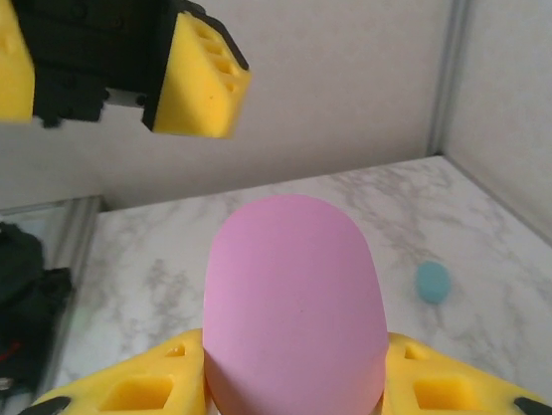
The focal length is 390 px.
### What's the range from the camera to point (192, 129)?
about 16.9 cm

### Out of the case near (293, 303) and point (92, 42), which is closer in?
the case near (293, 303)

### Checking: how far is point (62, 401) from my camera right now?
about 6.4 cm

### At what distance from the camera does point (336, 240) appear?
about 9.5 cm

### Where along the depth axis is point (69, 200), counting from the camera?
about 77.5 cm

### Find the distance between point (547, 149) and the camera.
about 59.2 cm

### Could you tell me how far apart the case near (293, 303) and point (341, 63) really are?
about 72.7 cm

